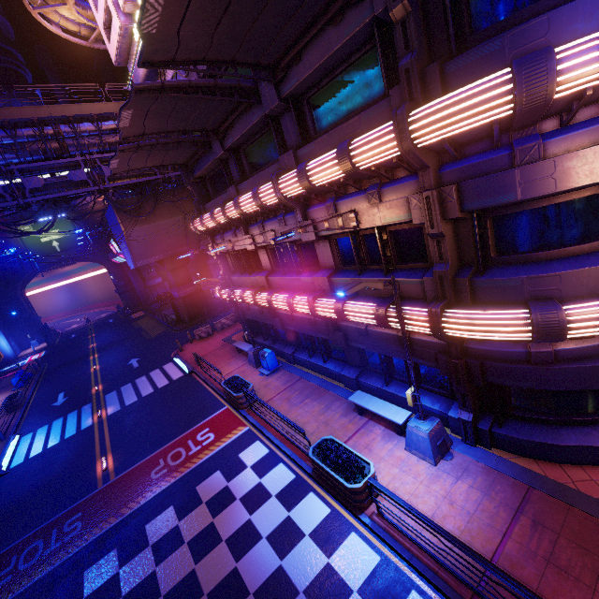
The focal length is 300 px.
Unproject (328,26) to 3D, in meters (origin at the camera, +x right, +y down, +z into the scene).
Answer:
(0.74, -7.06, 7.75)

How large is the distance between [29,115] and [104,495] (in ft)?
75.4

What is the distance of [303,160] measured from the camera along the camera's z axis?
10336 millimetres

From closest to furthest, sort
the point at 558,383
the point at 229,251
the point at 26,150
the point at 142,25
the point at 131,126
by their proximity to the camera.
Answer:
the point at 142,25 → the point at 558,383 → the point at 131,126 → the point at 229,251 → the point at 26,150

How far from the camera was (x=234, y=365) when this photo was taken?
19594 mm

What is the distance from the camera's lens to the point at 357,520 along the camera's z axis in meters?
8.29

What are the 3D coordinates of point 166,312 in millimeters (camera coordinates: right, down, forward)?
(-19218, 1821, 43156)

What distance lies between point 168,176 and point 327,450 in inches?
1013

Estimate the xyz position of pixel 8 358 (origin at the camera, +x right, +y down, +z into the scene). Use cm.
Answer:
(-4063, 831, 4188)

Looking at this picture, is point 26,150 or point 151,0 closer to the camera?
point 151,0

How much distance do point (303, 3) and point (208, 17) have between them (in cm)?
229

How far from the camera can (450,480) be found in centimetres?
839

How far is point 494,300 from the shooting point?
7.29m

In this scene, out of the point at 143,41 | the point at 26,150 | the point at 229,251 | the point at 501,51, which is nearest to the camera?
the point at 501,51

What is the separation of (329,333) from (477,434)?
629cm

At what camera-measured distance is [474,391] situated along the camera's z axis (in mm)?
8859

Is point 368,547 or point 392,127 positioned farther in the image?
point 368,547

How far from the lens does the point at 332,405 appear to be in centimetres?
1291

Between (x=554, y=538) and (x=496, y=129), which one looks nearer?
(x=496, y=129)

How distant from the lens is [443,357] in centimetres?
889

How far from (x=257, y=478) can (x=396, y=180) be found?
35.2ft

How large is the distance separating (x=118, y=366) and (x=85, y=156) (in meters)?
17.3

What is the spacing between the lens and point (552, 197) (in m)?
6.41
